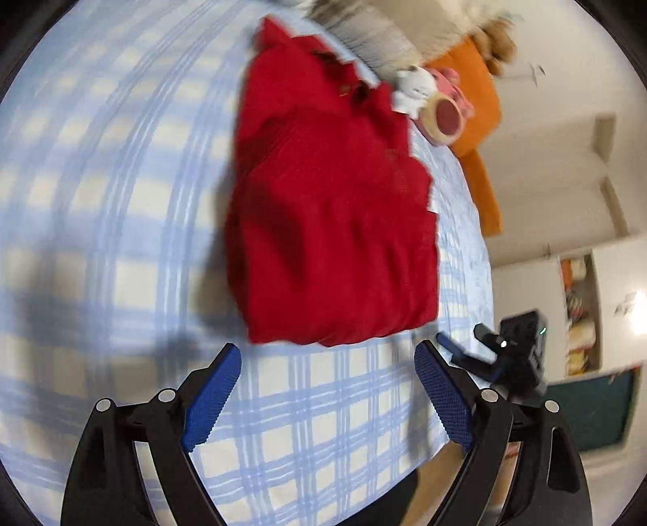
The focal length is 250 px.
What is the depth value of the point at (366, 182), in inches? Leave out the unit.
8

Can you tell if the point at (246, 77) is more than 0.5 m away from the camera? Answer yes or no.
no

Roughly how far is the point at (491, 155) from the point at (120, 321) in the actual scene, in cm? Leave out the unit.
202

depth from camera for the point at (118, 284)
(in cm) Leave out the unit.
11

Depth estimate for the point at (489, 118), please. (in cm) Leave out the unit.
82

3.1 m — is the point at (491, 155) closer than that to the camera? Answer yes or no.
yes

